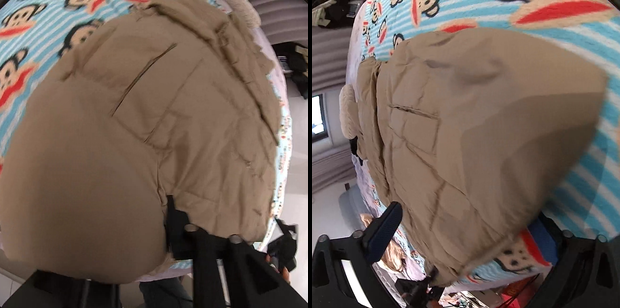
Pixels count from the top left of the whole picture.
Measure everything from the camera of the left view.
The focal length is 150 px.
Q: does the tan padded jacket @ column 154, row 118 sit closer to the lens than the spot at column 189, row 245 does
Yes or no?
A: No.
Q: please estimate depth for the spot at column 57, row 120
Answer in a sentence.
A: Measured from the camera, the spot at column 57, row 120 is 7.9 cm away.
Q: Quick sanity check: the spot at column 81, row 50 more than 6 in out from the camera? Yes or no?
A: No.
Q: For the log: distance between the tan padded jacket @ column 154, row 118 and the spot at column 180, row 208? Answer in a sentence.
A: The distance separating the tan padded jacket @ column 154, row 118 and the spot at column 180, row 208 is roughly 7.8 cm.
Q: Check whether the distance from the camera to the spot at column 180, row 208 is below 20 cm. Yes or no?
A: Yes.
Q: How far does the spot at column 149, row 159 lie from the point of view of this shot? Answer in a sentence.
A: The estimated depth of the spot at column 149, row 159 from the camera is 11.1 cm.
